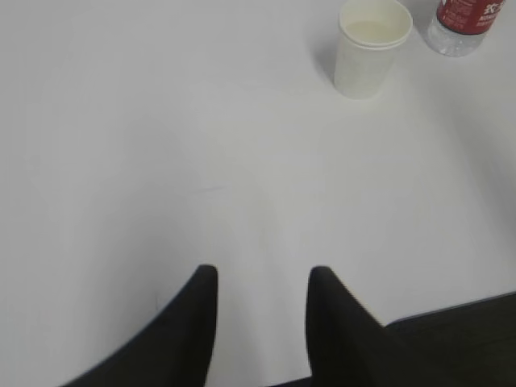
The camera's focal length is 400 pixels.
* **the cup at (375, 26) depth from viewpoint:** 388 millimeters
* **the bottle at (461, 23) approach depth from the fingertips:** 360 millimeters
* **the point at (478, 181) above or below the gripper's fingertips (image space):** above
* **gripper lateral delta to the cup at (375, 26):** right: 109 millimeters
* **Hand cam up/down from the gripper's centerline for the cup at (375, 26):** up
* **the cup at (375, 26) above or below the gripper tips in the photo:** above
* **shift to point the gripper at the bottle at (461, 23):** right: 213 millimeters; up: 75 millimeters
